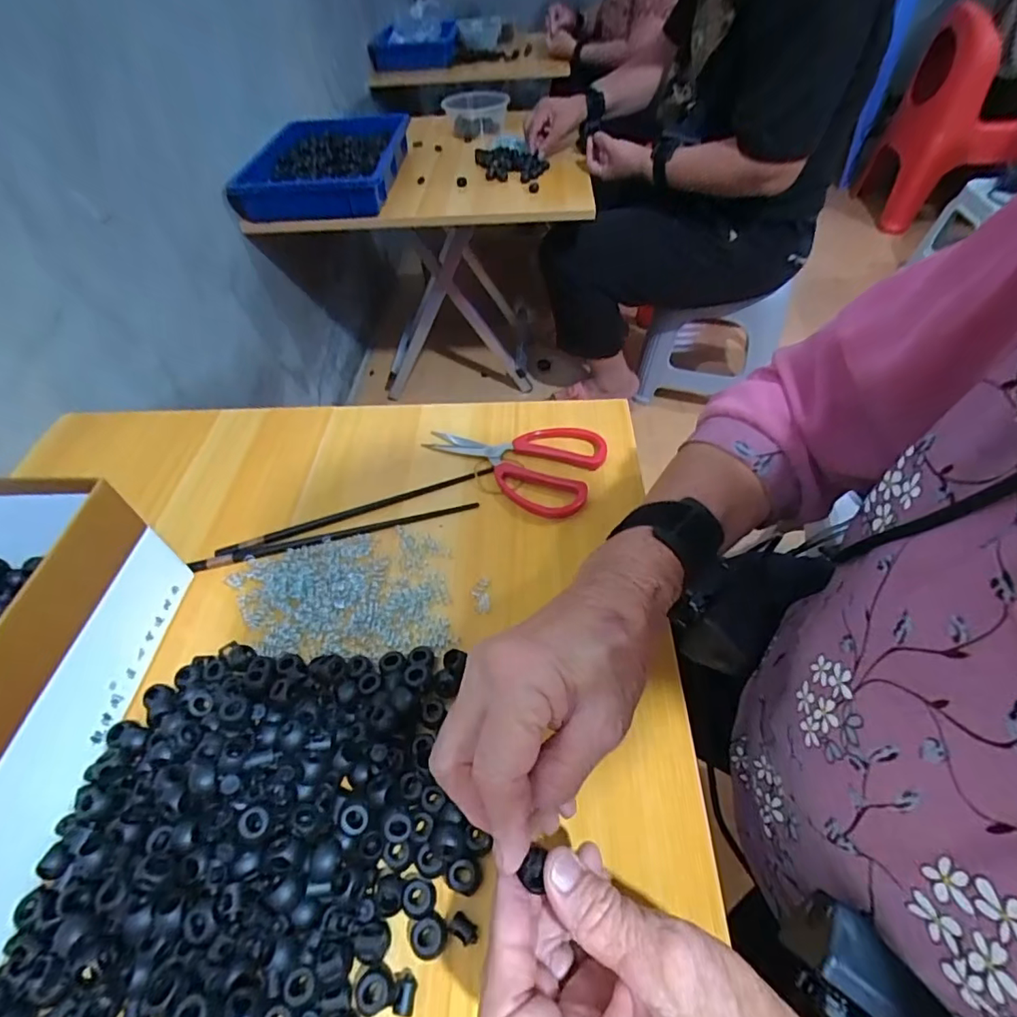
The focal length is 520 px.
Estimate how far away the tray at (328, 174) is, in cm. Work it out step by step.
Opposite edges: (226, 185), (398, 172)
Actual size ≈ 31.1 cm
Size in pixels = √((398 − 226)² + (185 − 172)²) = 172 px
Distance = focal length × actual size / size in pixels = 520 × 31.1 / 172 = 94.0 cm
